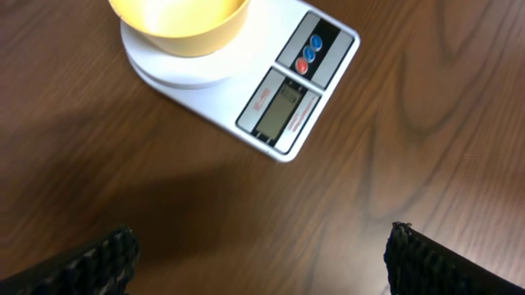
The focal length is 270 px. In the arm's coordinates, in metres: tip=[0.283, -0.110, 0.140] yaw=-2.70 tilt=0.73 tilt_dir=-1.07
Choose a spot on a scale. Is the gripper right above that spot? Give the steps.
Scale: at (257, 86)
Where the gripper would land: (271, 230)
Error right in the picture ≈ -0.012 m
Error up in the picture ≈ 0.129 m
Picture right, in the arm's axes = (cos(yaw), sin(yaw)) = (cos(-2.70), sin(-2.70)) = (-0.904, -0.427)
Picture up, in the arm's axes = (-sin(yaw), cos(yaw)) = (0.427, -0.904)
Move = error right * picture right + error up * picture up = -0.012 * (-0.904, -0.427) + 0.129 * (0.427, -0.904) = (0.066, -0.111) m
Target = tip + move = (0.283, -0.110) + (0.066, -0.111) = (0.349, -0.221) m
Length of the move = sqrt(0.066^2 + (-0.111)^2) = 0.129 m
Lined up (within 0.02 m)? 0.129 >= 0.02, so no
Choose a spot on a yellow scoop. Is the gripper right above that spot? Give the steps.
Yellow scoop: at (168, 20)
Where the gripper would land: (271, 230)
Error right in the picture ≈ -0.093 m
Error up in the picture ≈ 0.181 m
Picture right, in the arm's axes = (cos(yaw), sin(yaw)) = (cos(-2.70), sin(-2.70)) = (-0.904, -0.427)
Picture up, in the arm's axes = (-sin(yaw), cos(yaw)) = (0.427, -0.904)
Move = error right * picture right + error up * picture up = -0.093 * (-0.904, -0.427) + 0.181 * (0.427, -0.904) = (0.161, -0.124) m
Target = tip + move = (0.283, -0.110) + (0.161, -0.124) = (0.444, -0.234) m
Length of the move = sqrt(0.161^2 + (-0.124)^2) = 0.203 m
Lined up (within 0.02 m)? 0.203 >= 0.02, so no
